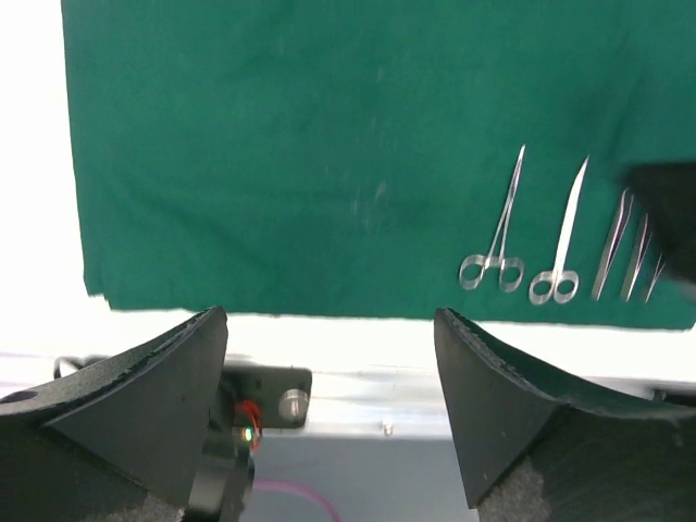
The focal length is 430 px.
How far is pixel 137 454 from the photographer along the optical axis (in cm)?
8.5

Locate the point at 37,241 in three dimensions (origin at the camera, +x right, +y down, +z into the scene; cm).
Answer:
(-23.3, -1.8, 32.0)

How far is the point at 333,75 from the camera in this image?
0.311m

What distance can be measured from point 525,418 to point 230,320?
0.324 metres

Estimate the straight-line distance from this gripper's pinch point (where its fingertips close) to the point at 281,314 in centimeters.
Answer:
23.1

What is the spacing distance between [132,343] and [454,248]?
29.0 centimetres

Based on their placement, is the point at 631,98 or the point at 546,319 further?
the point at 546,319

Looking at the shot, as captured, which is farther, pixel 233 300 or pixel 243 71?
pixel 233 300

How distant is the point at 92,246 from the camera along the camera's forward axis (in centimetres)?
32.4

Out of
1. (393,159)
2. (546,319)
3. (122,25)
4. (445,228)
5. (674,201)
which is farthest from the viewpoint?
(546,319)

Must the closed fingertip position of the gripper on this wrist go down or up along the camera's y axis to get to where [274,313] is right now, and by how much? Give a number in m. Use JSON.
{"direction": "down", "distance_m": 0.024}

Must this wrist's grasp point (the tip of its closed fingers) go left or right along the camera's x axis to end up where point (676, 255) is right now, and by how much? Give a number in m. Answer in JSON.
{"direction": "right", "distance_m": 0.168}

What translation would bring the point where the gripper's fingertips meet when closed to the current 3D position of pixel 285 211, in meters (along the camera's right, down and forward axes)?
(-0.043, -0.060, 0.191)

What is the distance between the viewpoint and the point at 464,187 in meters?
0.359

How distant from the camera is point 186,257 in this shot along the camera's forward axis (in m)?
0.339

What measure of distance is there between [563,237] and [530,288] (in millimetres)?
56

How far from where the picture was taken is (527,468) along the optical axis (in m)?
0.073

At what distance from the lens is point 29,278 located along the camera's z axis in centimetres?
32.9

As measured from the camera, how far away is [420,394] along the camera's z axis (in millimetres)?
436

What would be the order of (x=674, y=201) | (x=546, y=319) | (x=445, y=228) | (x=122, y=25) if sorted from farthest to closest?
1. (x=546, y=319)
2. (x=445, y=228)
3. (x=122, y=25)
4. (x=674, y=201)

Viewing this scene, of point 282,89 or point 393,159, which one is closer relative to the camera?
point 282,89

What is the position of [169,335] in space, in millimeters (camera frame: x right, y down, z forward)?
(-47, 18, 113)

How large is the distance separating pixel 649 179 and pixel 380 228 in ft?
0.623

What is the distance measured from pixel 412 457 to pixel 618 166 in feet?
1.160

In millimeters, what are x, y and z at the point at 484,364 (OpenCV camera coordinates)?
(31, 22, 95)

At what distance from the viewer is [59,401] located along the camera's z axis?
0.070 m

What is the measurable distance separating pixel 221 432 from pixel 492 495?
27.7 cm
